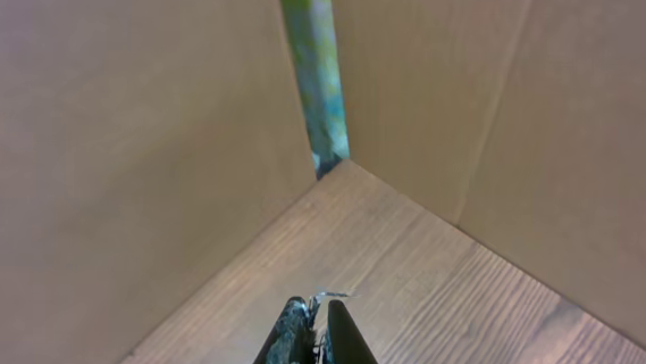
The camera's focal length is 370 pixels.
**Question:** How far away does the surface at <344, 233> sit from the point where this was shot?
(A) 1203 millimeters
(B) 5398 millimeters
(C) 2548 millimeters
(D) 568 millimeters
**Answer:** (D) 568 millimeters

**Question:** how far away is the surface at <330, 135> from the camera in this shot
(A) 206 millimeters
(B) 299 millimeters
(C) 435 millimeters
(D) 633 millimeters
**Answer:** (D) 633 millimeters

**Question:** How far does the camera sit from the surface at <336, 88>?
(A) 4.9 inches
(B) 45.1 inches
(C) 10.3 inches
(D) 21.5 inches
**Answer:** (D) 21.5 inches

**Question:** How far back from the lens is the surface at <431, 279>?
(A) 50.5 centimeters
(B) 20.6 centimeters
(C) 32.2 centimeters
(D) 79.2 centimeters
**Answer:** (A) 50.5 centimeters

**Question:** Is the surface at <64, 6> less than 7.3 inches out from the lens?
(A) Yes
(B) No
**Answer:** (B) No

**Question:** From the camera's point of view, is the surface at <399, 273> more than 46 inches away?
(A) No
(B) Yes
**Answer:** (A) No

